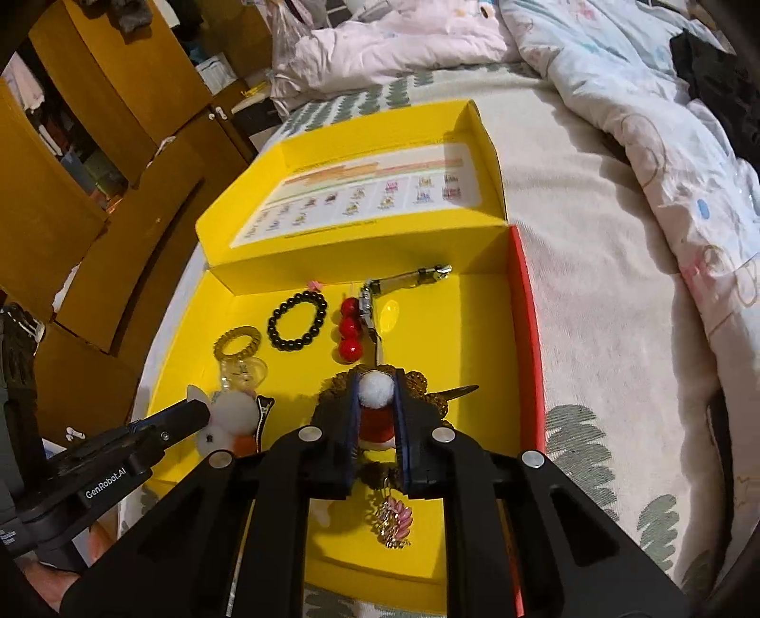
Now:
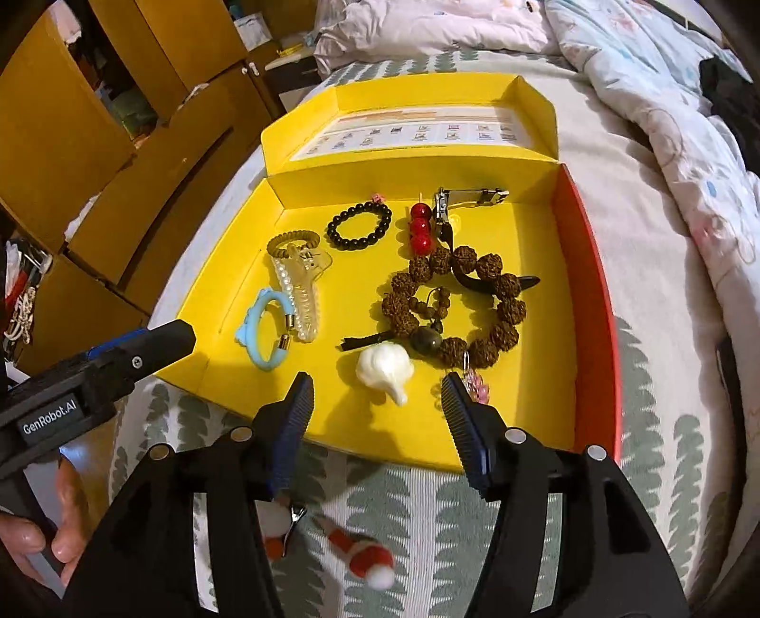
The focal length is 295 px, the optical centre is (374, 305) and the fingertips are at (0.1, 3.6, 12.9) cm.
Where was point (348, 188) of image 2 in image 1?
[287, 273]
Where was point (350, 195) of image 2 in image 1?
[291, 280]
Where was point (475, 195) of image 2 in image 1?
[411, 278]
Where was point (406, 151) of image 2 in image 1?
[333, 234]
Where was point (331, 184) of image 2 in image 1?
[270, 271]
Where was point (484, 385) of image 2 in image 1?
[406, 510]
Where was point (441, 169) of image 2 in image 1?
[374, 248]
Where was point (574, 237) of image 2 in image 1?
[522, 324]
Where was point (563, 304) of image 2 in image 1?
[508, 409]
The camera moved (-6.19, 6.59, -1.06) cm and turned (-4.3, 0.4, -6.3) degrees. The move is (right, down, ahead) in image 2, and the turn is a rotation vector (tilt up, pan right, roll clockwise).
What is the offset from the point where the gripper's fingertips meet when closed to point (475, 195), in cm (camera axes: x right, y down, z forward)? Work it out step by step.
In image 1: (411, 278)
Lens distortion: too large to triangulate
Estimated depth ≈ 25.2 cm
Right of the camera ≈ 9.5 cm
Down from the camera ≈ -10.4 cm
Offset = (right, down, depth) − fingertips = (9.5, -10.4, 25.2) − (0.1, 3.6, 12.9) = (9.4, -14.0, 12.3) cm
Between the fingers? no
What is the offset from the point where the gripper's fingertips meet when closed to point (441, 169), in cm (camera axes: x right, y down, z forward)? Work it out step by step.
In image 1: (374, 248)
Lens distortion: too large to triangulate
Estimated depth ≈ 25.8 cm
Right of the camera ≈ 6.4 cm
Down from the camera ≈ -13.1 cm
Offset = (right, down, depth) − fingertips = (6.4, -13.1, 25.8) − (0.1, 3.6, 12.9) = (6.3, -16.7, 12.9) cm
Between the fingers? no
